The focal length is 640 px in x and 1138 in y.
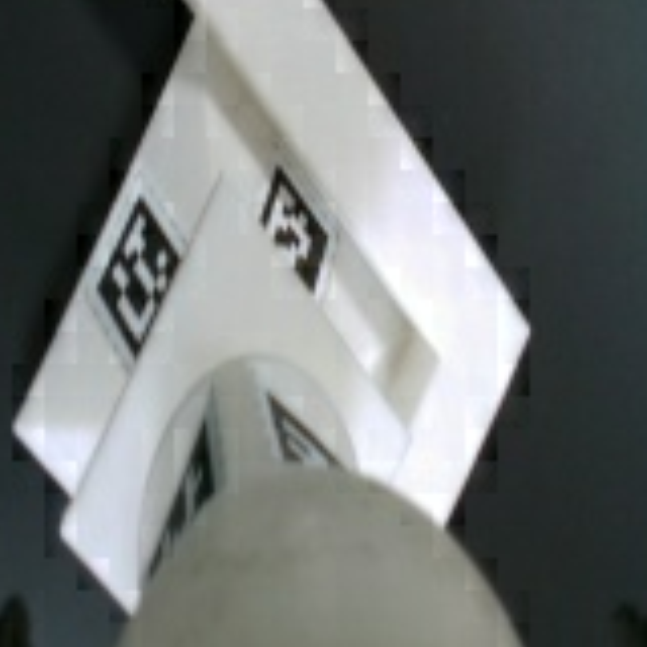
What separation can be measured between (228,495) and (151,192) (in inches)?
4.30

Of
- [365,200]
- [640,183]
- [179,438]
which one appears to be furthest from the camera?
[640,183]

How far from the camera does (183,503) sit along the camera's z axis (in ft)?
0.355

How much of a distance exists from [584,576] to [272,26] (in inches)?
6.36

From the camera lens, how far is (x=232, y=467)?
94mm

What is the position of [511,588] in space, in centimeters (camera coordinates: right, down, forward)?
(6.6, 5.3, 23.3)

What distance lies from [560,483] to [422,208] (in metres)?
0.092

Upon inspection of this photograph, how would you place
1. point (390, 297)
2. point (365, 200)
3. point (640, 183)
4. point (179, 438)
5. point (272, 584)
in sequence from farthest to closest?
1. point (640, 183)
2. point (390, 297)
3. point (365, 200)
4. point (179, 438)
5. point (272, 584)

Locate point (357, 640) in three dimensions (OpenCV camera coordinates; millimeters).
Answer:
(3, 17, 60)

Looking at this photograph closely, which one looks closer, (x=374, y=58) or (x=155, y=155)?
(x=155, y=155)

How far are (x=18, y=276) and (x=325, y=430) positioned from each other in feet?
0.363

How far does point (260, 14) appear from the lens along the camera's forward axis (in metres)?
0.160

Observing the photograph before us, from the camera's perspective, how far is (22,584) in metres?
0.192

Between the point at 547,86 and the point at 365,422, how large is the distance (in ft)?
0.356

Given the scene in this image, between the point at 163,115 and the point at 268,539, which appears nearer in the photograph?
the point at 268,539

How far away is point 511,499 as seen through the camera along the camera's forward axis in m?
0.228

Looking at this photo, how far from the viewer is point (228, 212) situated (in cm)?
13.3

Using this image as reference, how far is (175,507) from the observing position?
0.365ft

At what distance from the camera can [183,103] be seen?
6.92 inches

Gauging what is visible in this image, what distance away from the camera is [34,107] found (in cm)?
17.8

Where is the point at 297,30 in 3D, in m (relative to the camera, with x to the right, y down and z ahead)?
(-0.007, -0.042, 0.163)

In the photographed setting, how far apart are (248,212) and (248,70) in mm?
36

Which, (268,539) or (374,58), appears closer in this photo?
(268,539)
